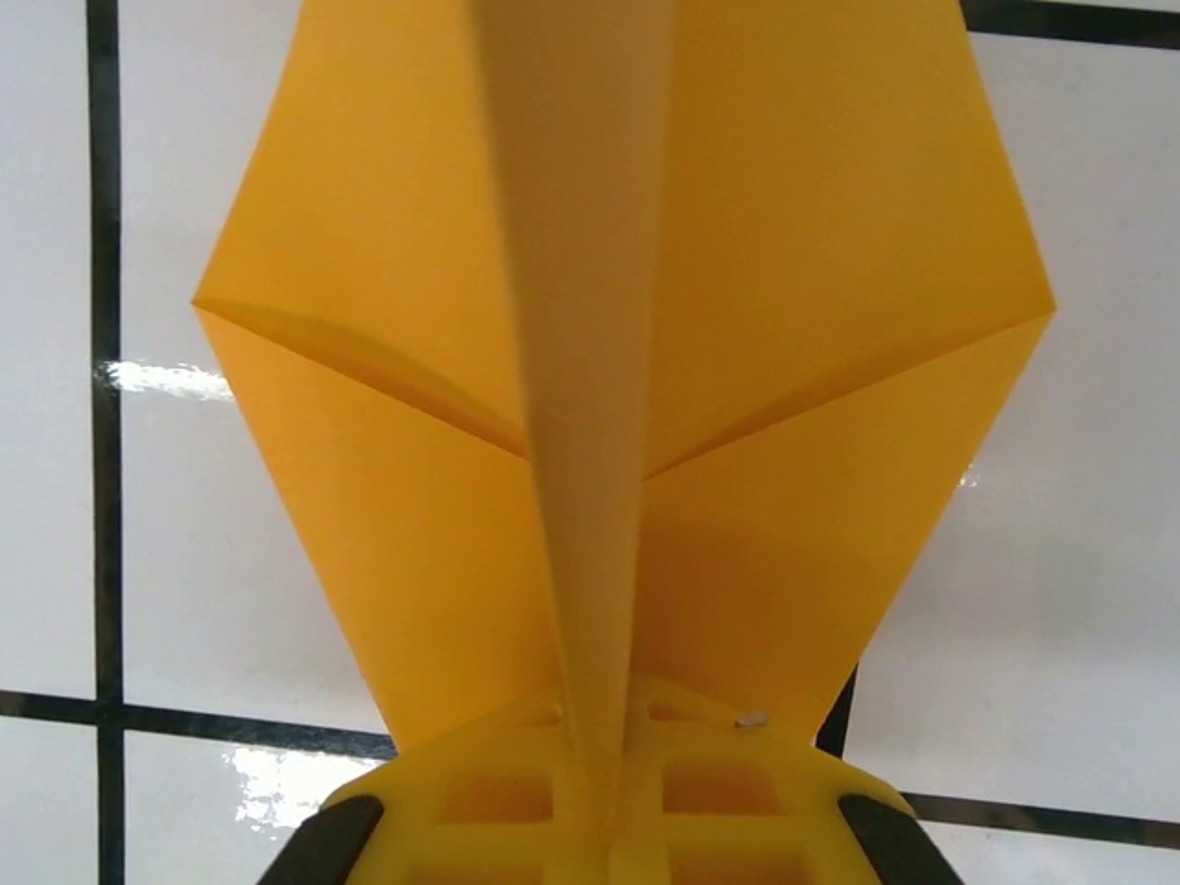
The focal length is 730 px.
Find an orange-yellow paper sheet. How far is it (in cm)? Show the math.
Location: (456, 303)
Edges: (235, 391), (1007, 391)
Apparent size = 1007 - 235 = 772 px
Physical size ~ 9.1 cm
Depth = focal length * physical size / apparent size = 730 * 9.1 / 772 = 8.6 cm
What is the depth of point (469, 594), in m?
0.086
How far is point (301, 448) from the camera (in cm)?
8.6
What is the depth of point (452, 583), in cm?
8.6
